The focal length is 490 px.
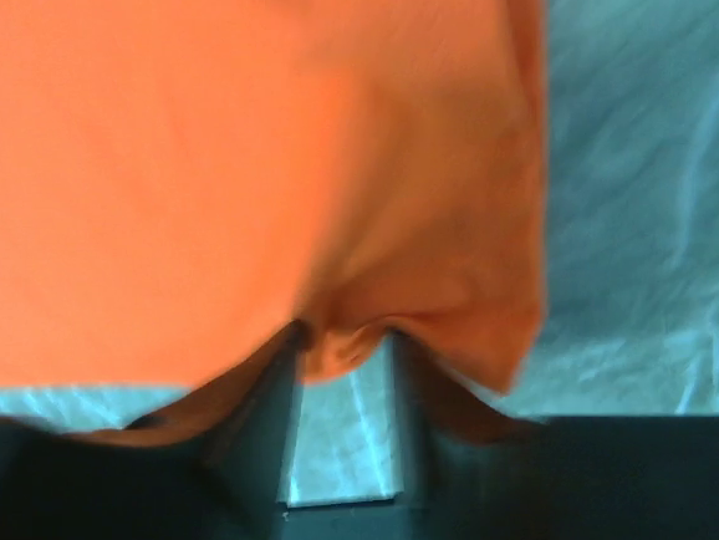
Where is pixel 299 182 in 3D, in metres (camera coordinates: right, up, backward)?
(-0.015, 0.022, -0.125)

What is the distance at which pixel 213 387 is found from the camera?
0.094 metres

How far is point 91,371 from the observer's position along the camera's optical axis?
0.209 metres

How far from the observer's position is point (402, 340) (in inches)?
5.00

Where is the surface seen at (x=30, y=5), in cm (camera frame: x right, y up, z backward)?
(-7.8, 6.3, -11.6)

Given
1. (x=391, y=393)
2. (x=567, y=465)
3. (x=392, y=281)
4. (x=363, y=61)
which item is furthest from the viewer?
(x=391, y=393)

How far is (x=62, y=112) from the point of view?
0.132 m

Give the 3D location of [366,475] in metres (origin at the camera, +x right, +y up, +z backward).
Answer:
(0.003, -0.086, -0.203)

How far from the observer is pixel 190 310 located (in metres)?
0.168

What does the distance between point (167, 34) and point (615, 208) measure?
0.109m

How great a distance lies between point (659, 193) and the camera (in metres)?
0.105

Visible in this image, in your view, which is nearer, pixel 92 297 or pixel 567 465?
pixel 567 465

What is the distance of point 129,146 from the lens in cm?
13.3

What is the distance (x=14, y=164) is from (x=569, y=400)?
18.5cm

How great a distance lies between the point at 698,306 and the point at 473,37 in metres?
0.084

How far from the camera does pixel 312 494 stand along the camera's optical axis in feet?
0.737

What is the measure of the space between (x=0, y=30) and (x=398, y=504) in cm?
21.2

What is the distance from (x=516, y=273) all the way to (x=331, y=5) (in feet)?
0.242

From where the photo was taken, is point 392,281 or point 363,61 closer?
point 363,61

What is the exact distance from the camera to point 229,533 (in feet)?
0.256

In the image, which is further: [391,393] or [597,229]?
[391,393]

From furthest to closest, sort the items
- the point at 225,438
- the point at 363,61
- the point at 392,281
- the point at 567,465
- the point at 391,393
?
1. the point at 391,393
2. the point at 392,281
3. the point at 363,61
4. the point at 225,438
5. the point at 567,465

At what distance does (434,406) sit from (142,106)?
103 mm
